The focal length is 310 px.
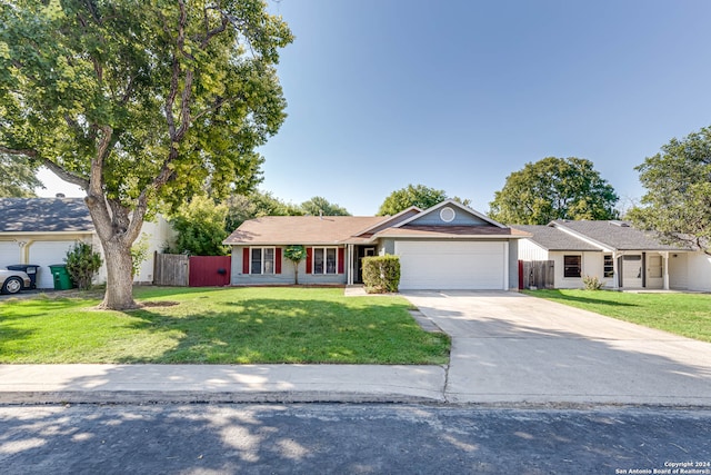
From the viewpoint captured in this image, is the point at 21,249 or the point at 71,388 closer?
the point at 71,388

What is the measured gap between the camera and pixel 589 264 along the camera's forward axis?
18859 millimetres

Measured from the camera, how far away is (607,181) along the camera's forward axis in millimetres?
39250

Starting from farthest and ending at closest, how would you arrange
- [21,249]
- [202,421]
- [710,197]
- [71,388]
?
[21,249], [710,197], [71,388], [202,421]

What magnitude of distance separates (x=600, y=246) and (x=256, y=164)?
1999 centimetres

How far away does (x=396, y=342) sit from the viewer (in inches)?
232

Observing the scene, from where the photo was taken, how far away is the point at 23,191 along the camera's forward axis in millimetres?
29219

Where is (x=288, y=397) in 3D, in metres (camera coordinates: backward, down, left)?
(-3.75, 1.94, 0.82)

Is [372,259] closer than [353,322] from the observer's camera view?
No

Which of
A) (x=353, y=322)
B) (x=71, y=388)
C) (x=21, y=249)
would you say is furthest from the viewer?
(x=21, y=249)

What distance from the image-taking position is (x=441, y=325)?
24.6 ft

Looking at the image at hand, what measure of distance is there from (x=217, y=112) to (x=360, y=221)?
41.6 feet

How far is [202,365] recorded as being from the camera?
470cm

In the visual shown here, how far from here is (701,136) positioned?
11.1 meters

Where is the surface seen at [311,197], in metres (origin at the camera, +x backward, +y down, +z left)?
(-48.62, -6.29, 6.90)

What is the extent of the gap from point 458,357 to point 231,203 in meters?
29.0

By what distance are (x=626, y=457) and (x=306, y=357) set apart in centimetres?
390

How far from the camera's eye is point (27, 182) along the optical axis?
28.7 meters

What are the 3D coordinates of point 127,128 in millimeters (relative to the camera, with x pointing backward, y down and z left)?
(-8805, -3099, 6499)

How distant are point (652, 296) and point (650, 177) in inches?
251

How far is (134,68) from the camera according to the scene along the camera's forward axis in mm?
8852

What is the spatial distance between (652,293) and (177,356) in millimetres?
21376

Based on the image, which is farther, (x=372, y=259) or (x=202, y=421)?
(x=372, y=259)
